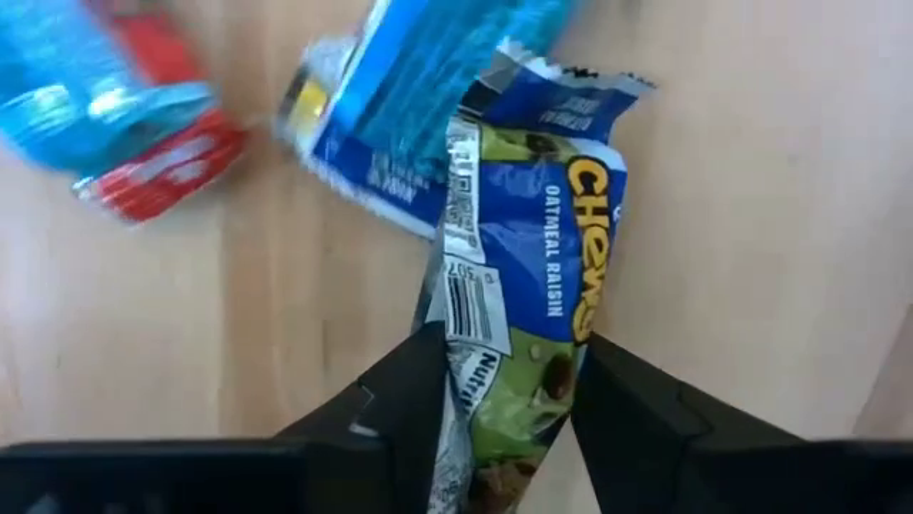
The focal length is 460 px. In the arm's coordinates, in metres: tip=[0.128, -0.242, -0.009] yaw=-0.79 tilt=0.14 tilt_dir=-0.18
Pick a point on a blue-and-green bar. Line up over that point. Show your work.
Blue-and-green bar: at (549, 257)
Spot straight below the gripper: (503, 342)
Gap right in the picture ≈ 0.001 m
Gap up in the picture ≈ 0.028 m
Picture right, in the arm's axes = (cos(yaw), sin(yaw)) = (cos(-0.79), sin(-0.79)) = (0.704, -0.710)
Picture up, in the arm's axes = (-sin(yaw), cos(yaw)) = (0.710, 0.704)
Move = gap right × picture right + gap up × picture up = 0.001 × (0.704, -0.710) + 0.028 × (0.710, 0.704) = (0.021, 0.019) m
Goal = tip + move = (0.128, -0.242) + (0.021, 0.019) = (0.149, -0.223) m
Length of the move = √(0.021² + 0.019²) = 0.028 m
Lined up before the move (within 0.02 m)? 0.028 ≥ 0.02, so no
